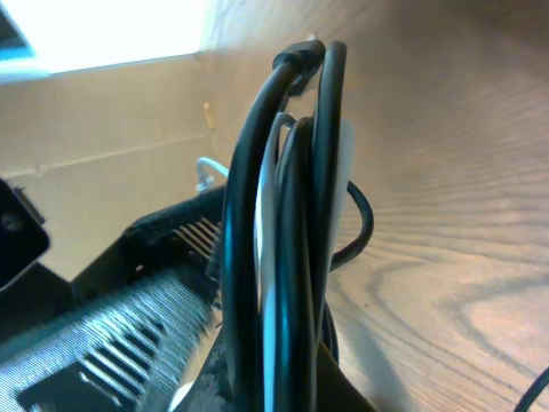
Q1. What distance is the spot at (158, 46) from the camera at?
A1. 34.8 inches

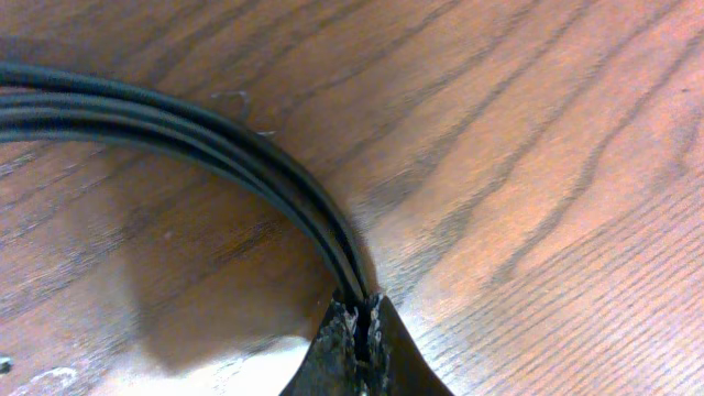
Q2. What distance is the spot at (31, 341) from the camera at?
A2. 3.2 inches

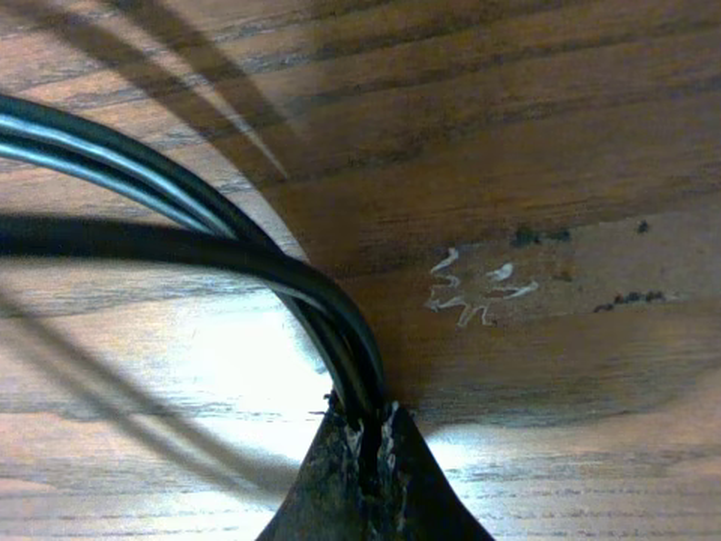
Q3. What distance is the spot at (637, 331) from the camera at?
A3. 3.3 inches

